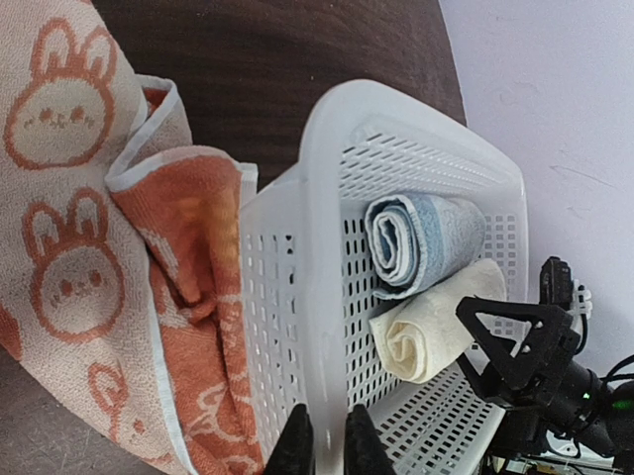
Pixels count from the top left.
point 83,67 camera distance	3.8 inches.
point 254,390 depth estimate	6.6 inches.
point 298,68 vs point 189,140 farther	Point 298,68.
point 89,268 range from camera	4.6 inches.
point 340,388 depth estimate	3.4 inches.
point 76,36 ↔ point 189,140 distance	3.3 inches.
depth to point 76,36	3.4 inches.
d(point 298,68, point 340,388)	8.7 inches.
